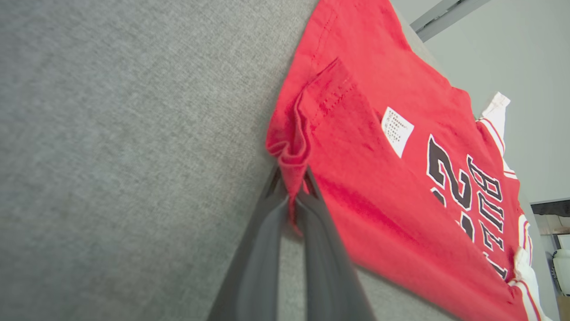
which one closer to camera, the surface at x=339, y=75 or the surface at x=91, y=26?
The surface at x=91, y=26
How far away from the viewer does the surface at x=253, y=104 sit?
11.1 cm
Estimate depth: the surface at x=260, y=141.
10.9 cm
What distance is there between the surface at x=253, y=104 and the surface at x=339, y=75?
5.8 cm
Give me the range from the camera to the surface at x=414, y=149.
17.8 cm
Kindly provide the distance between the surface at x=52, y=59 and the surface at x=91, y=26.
2.0 cm
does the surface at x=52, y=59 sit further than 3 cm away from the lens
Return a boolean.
True
